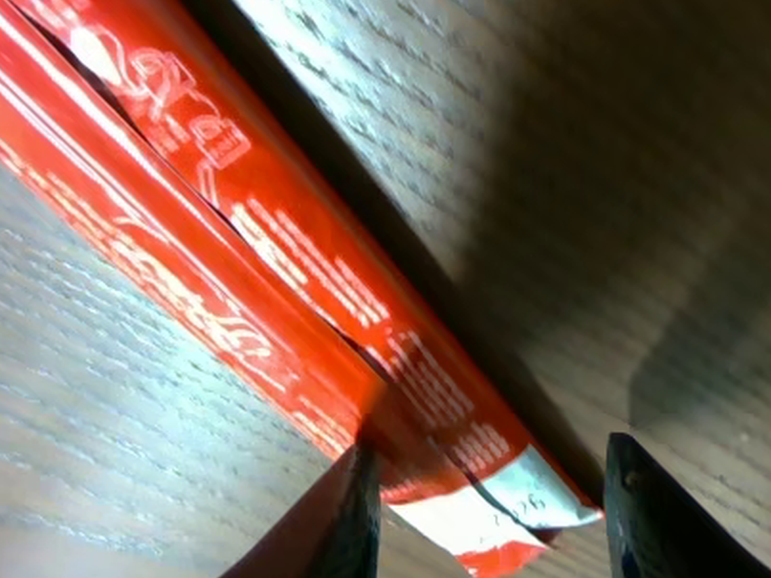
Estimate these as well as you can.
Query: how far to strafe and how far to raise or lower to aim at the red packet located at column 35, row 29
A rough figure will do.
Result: Left: 2 inches, up: 3 inches.
